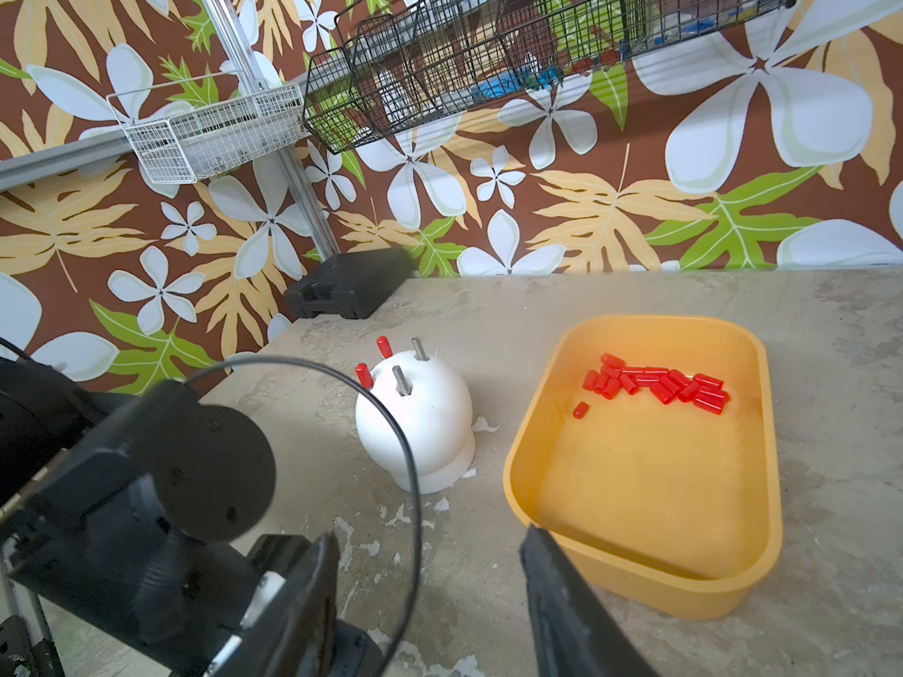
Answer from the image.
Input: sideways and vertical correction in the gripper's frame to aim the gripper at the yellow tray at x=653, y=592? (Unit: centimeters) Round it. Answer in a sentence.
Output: To center the yellow tray at x=653, y=592 on the tool axis, the gripper moves 13 cm to the right and 14 cm down.
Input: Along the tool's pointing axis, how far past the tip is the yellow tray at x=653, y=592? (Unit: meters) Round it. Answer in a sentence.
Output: Along the gripper's pointing direction, the yellow tray at x=653, y=592 lies ahead of the fingertips by 0.08 m.
